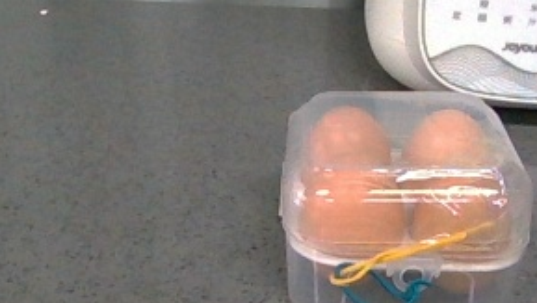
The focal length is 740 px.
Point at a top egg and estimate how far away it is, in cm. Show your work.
Location: (346, 140)
Edge pixels: (309, 137), (389, 137)
Size in the image = 389 - 309 = 80 px
Real size ≈ 3.6 cm
Depth = focal length · real size / size in the image = 740 · 3.6 / 80 = 33.3 cm
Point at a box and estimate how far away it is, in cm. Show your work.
Location: (407, 192)
Edge pixels: (280, 205), (529, 211)
Size in the image = √((529 - 280)² + (211 - 205)²) = 249 px
Real size ≈ 9.9 cm
Depth = focal length · real size / size in the image = 740 · 9.9 / 249 = 29.4 cm
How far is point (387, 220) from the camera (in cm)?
28.5
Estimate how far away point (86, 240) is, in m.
0.354
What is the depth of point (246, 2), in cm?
71.6
